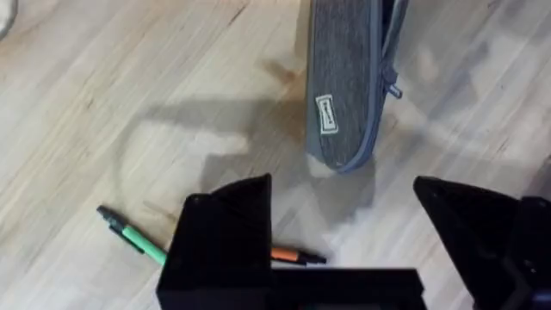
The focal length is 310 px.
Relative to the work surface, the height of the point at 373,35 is 10 cm.
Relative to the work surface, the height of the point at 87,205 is 0 cm.
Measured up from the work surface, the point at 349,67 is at 8 cm.
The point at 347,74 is 8 cm above the work surface.
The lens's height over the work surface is 34 cm.
